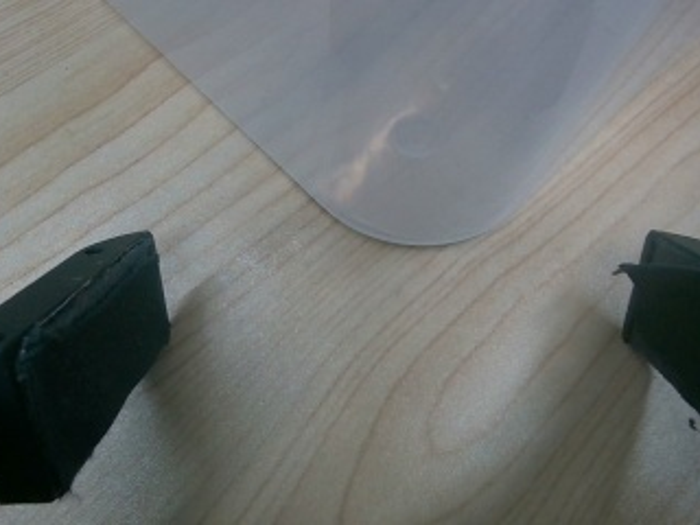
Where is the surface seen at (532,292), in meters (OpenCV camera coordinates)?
(0.039, 0.006, 0.101)

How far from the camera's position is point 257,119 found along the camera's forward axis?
4.61 inches

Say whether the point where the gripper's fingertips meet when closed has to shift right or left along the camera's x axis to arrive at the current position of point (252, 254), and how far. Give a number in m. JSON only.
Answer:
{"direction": "left", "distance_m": 0.034}

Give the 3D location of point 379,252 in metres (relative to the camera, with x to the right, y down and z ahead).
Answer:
(0.007, -0.002, 0.104)

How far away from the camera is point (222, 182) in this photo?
0.111 m

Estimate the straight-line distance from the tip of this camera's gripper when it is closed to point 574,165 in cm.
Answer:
4.8

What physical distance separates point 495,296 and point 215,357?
0.059 meters

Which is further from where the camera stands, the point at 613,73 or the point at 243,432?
the point at 613,73

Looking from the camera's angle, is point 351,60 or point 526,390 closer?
point 526,390

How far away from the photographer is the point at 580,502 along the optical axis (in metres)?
0.085

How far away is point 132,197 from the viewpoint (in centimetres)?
11.0

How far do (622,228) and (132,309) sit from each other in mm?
102

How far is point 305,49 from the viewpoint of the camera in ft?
0.411

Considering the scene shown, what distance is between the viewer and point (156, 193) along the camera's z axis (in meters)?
0.111

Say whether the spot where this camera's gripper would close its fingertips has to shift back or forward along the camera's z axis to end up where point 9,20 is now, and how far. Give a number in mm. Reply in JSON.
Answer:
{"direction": "forward", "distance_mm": 21}

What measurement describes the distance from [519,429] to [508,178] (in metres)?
0.056

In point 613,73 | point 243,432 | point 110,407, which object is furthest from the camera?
point 613,73

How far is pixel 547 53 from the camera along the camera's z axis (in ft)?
0.405

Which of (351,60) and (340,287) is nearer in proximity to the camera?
(340,287)

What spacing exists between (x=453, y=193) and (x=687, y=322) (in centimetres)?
5.3

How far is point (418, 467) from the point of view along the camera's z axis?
3.47 inches

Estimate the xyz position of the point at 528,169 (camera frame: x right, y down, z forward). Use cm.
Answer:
(4.2, -2.2, 11.1)

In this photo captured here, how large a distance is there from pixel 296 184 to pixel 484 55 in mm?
61

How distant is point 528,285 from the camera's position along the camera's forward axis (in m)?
0.101

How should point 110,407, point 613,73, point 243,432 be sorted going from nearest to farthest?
point 110,407 < point 243,432 < point 613,73

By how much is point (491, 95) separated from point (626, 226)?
4.5 centimetres

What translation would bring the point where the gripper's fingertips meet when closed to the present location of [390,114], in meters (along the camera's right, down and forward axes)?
(-0.003, -0.038, 0.005)
